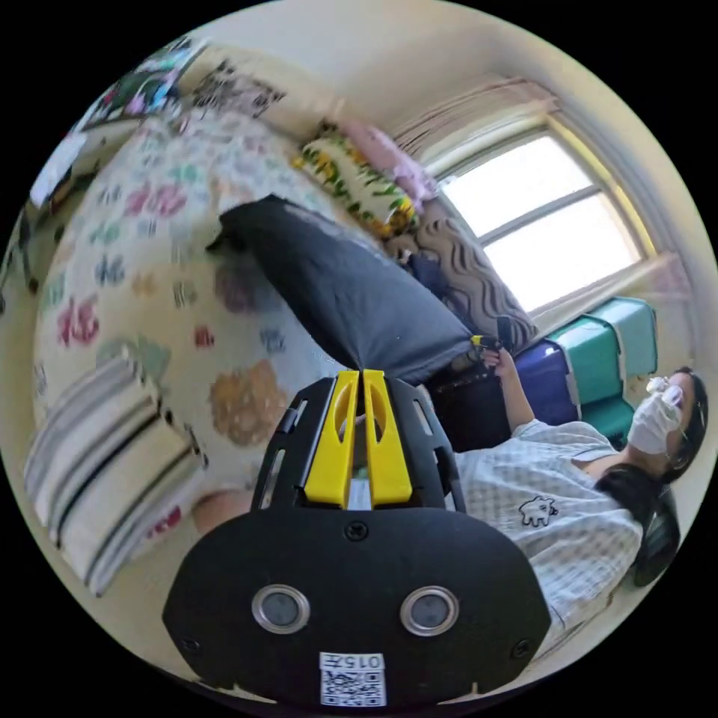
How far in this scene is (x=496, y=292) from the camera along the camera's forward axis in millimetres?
1311

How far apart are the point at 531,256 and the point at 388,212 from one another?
55.84 inches

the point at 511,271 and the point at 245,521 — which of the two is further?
the point at 511,271

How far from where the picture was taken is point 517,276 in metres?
1.566

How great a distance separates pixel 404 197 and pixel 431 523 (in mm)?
1778

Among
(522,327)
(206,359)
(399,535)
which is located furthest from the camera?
(522,327)

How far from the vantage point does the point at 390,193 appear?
120.8cm

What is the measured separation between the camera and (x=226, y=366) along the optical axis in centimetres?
43.4

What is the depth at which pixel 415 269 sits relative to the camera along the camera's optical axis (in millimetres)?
1196

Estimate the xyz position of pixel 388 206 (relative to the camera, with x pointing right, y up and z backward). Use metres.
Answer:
(0.190, 1.140, -1.241)

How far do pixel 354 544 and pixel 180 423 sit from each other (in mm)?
452

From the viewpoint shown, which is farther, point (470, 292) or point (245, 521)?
point (470, 292)

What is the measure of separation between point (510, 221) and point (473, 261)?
0.815m

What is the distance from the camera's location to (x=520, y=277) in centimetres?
155.1

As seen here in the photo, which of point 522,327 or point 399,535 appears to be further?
point 522,327

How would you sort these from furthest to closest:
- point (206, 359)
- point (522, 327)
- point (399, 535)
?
point (522, 327) → point (206, 359) → point (399, 535)

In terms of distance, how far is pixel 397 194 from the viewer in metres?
1.215

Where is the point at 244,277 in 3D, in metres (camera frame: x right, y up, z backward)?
(-0.351, 0.267, -0.542)

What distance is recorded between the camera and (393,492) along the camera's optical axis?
0.061 meters

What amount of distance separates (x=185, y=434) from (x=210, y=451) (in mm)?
61

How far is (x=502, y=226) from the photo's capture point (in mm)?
1486

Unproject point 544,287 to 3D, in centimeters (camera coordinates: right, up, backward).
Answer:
(170.4, 73.9, -143.6)

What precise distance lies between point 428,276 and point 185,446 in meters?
1.415
